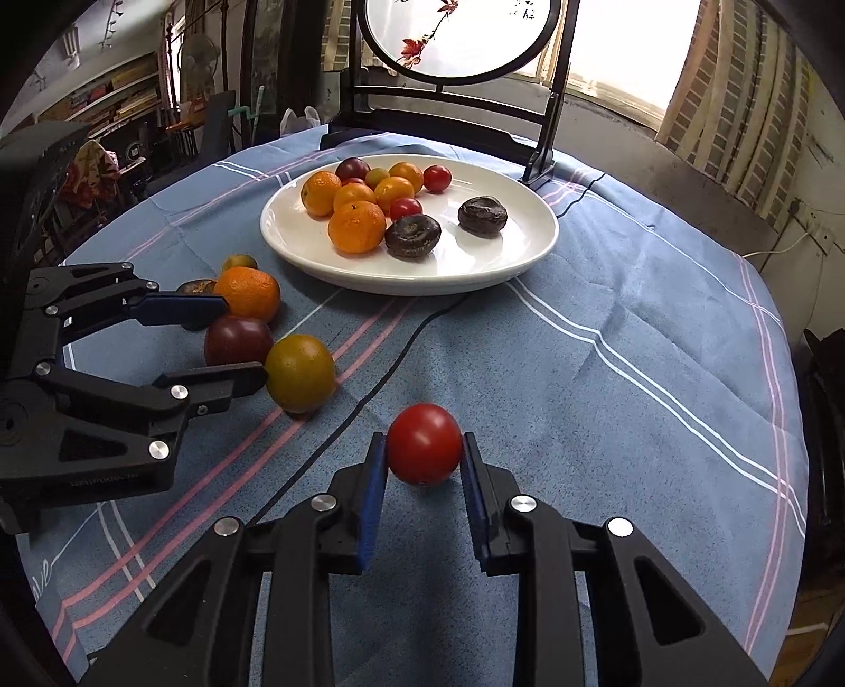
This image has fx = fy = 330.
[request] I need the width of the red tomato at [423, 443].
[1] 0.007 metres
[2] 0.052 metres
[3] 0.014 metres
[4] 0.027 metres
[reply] 4
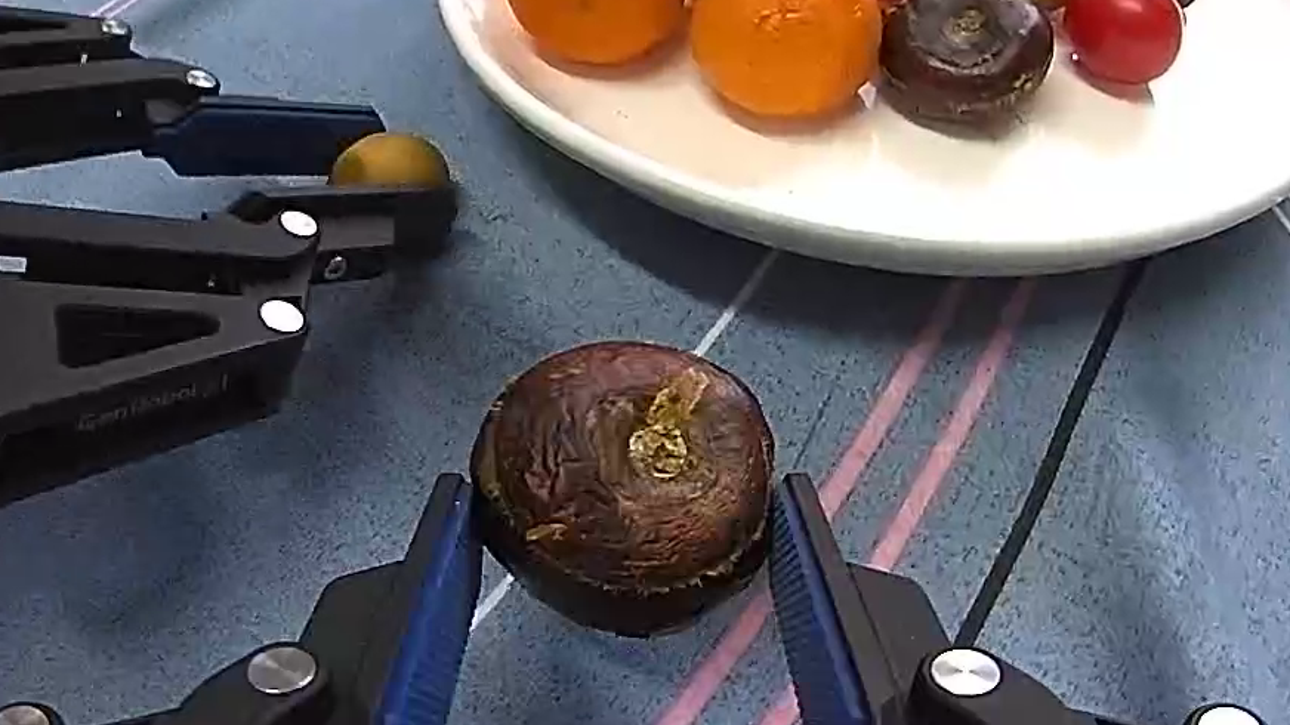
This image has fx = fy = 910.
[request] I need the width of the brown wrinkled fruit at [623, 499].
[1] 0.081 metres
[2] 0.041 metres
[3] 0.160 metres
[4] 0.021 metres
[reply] 2
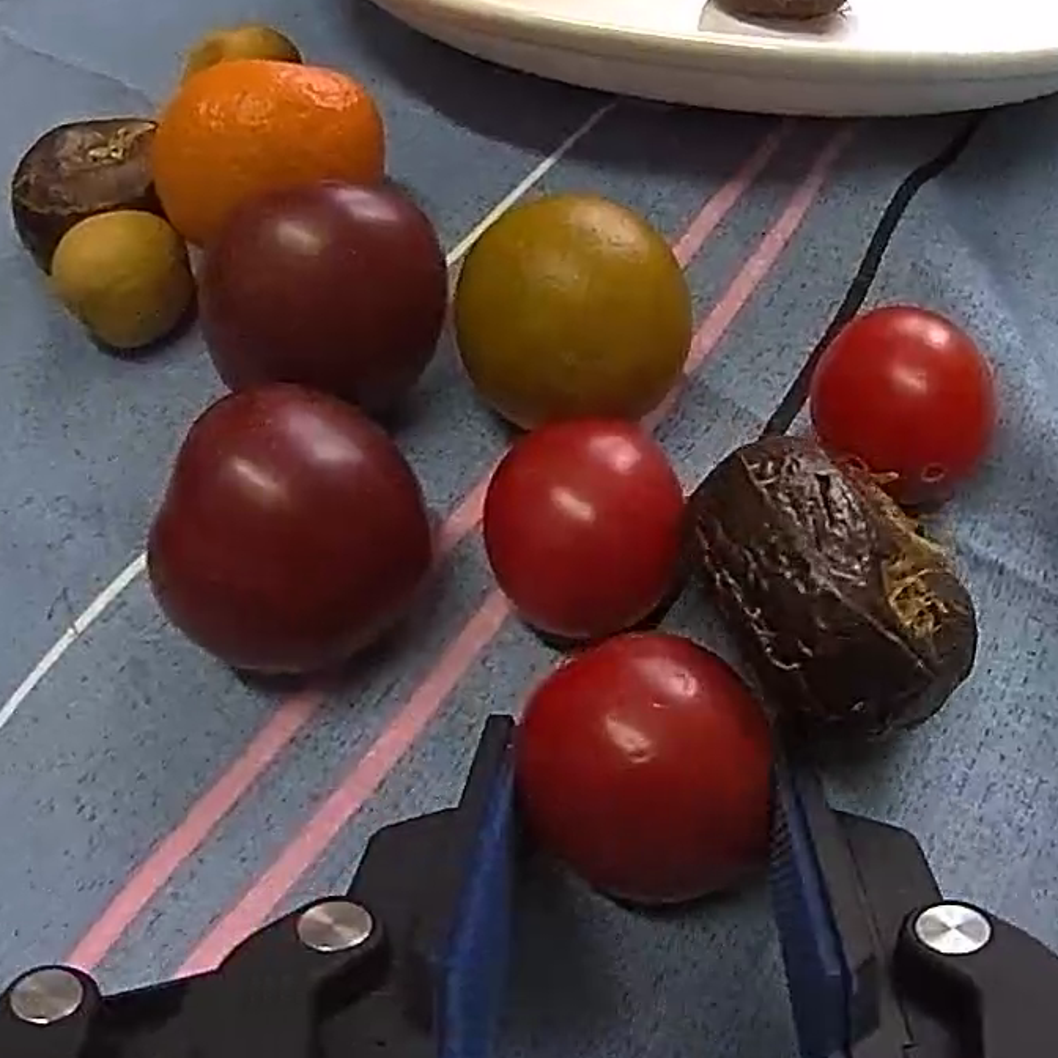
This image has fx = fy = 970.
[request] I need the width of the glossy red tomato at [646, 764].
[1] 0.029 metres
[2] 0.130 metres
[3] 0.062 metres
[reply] 1
